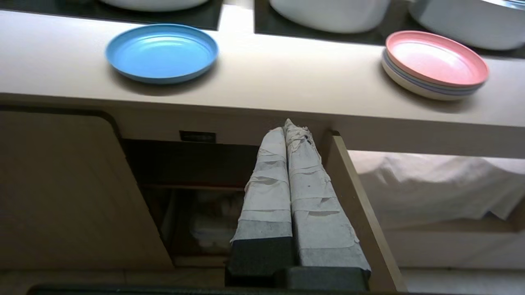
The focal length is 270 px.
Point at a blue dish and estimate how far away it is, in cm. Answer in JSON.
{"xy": [159, 53], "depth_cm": 51.8}
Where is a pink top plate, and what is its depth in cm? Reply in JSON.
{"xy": [431, 56], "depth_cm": 59.3}
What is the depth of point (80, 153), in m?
0.504
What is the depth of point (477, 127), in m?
0.498
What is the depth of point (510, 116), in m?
0.522
